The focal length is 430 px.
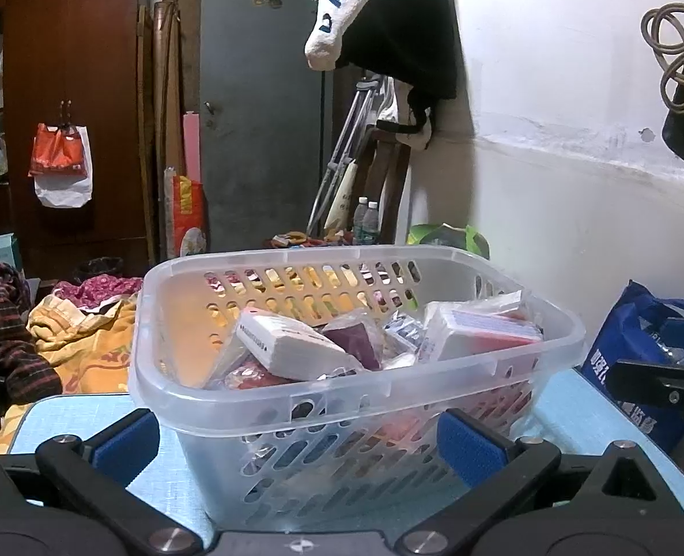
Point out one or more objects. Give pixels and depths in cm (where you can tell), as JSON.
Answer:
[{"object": "clear plastic basket", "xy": [355, 395]}, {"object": "white box", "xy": [286, 346], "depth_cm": 24.1}, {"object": "light blue table", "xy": [67, 419], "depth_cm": 30.4}, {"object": "blue bag", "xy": [643, 331], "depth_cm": 62.5}, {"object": "white wall", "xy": [585, 183], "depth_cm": 84.0}]

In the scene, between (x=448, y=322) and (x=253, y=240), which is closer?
(x=448, y=322)

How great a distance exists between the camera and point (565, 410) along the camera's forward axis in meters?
0.39

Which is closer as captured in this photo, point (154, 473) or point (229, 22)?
point (154, 473)

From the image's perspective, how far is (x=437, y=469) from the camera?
10.60 inches

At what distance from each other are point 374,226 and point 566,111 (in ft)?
2.97

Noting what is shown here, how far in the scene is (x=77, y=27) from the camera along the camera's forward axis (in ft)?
5.41

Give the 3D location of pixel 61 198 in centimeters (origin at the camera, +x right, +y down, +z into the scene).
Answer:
(-145.4, -45.6, 188.9)

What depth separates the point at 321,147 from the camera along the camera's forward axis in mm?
2695

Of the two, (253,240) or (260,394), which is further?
(253,240)

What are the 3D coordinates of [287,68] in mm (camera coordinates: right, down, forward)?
(-305, -1310, 2435)

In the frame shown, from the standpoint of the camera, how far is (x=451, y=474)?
0.919 feet

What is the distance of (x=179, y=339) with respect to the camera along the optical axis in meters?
0.32

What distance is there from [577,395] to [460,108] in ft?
3.56

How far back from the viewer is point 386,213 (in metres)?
1.67

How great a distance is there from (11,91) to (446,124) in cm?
216.7

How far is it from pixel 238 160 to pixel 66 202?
3.525 feet

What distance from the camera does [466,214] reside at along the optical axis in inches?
51.48
